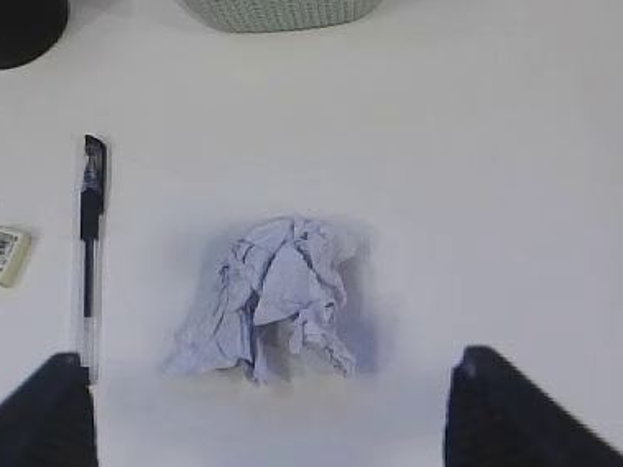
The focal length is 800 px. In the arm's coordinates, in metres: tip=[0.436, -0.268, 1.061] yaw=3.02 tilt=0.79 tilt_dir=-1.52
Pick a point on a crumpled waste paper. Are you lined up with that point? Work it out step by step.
Crumpled waste paper: at (268, 300)
Where the gripper would land if lowered vertically: (359, 456)
Gap right in the image ≈ -0.038 m
Gap up in the image ≈ 0.071 m
Image right, in the arm's axes = (cos(yaw), sin(yaw)) = (cos(3.02), sin(3.02)) = (-0.993, 0.121)
Image up, in the arm's axes = (-sin(yaw), cos(yaw)) = (-0.121, -0.993)
Move = gap right × image right + gap up × image up = -0.038 × (-0.993, 0.121) + 0.071 × (-0.121, -0.993) = (0.029, -0.075) m
Target = tip + move = (0.436, -0.268) + (0.029, -0.075) = (0.465, -0.343) m
Length of the move = √(0.029² + (-0.075)²) = 0.080 m
Lined up (within 0.02 m)? 0.080 ≥ 0.02, so no
